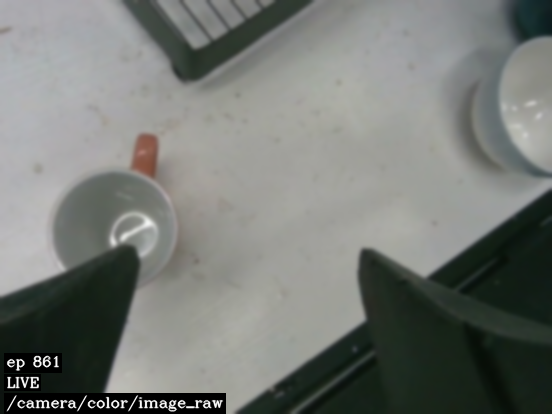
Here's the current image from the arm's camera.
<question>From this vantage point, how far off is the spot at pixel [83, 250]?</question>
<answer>approx. 8.2 inches</answer>
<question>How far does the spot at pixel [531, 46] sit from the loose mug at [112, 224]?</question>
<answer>approx. 14.2 inches</answer>
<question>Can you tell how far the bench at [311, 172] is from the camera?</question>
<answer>approx. 12.8 inches</answer>
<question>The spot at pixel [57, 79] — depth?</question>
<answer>approx. 11.1 inches</answer>
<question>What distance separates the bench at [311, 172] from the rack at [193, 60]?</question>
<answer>approx. 5.2 inches</answer>
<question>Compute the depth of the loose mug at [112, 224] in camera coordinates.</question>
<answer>approx. 8.9 inches</answer>
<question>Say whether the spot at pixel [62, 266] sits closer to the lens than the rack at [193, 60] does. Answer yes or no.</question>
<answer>yes</answer>
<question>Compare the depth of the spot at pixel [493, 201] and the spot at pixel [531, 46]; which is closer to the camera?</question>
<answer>the spot at pixel [531, 46]</answer>
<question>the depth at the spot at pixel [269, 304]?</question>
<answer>approx. 12.0 inches</answer>
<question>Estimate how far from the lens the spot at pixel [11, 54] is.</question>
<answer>approx. 10.8 inches</answer>
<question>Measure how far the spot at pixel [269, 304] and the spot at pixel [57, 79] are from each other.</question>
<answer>approx. 9.6 inches</answer>
